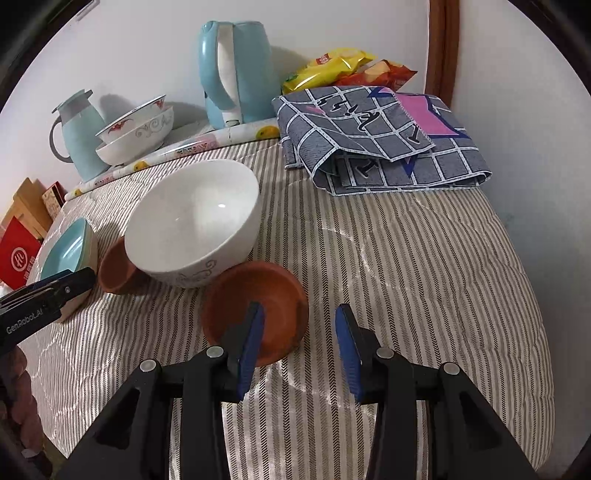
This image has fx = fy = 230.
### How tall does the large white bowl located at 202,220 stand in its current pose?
The large white bowl located at 202,220 stands 5.9 centimeters high.

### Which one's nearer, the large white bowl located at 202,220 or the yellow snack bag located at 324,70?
Weighing the large white bowl located at 202,220 against the yellow snack bag located at 324,70 for camera distance, the nearer is the large white bowl.

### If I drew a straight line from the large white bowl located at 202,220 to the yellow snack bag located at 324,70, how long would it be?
As the crow flies, the large white bowl located at 202,220 to the yellow snack bag located at 324,70 is 32.9 centimeters.

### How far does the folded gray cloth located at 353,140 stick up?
In this pose, the height of the folded gray cloth located at 353,140 is 7.4 centimeters.

